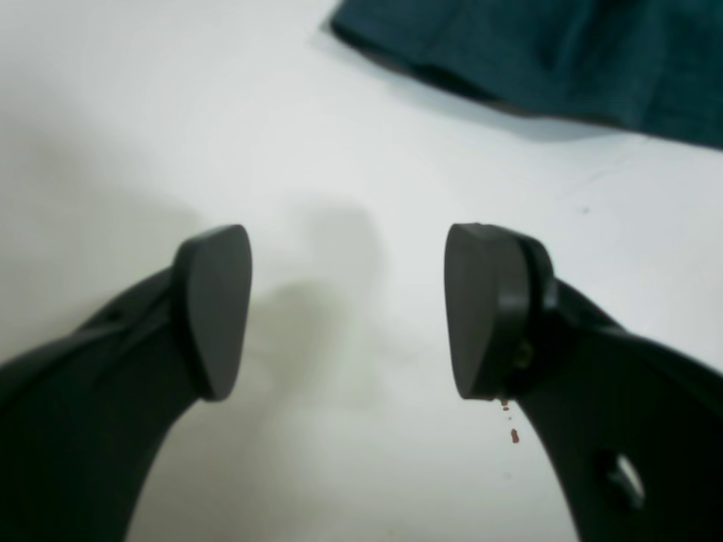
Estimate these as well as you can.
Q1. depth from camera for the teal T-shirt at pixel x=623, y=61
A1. about 14.4 centimeters

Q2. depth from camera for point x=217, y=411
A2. about 17.7 centimeters

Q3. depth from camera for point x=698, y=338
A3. about 14.7 centimeters

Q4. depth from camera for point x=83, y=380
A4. about 6.3 centimeters

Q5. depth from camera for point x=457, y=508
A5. about 15.9 centimeters

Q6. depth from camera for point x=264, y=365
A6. about 17.4 centimeters

